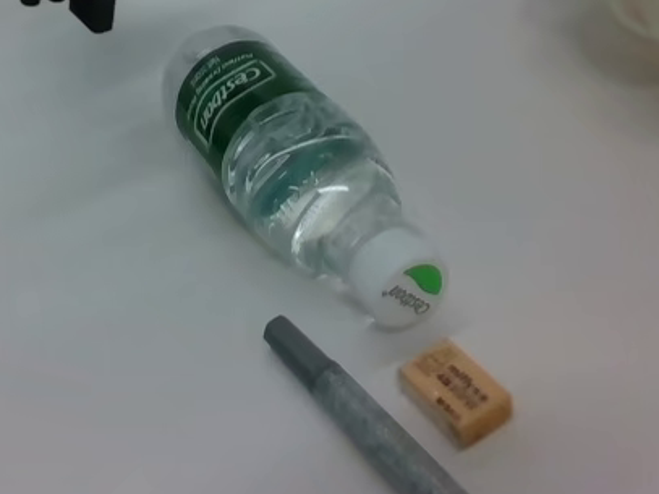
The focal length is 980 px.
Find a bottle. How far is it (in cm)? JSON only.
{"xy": [305, 178], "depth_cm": 36.9}
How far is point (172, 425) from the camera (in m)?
0.352
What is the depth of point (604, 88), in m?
0.450
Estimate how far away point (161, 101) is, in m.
0.525
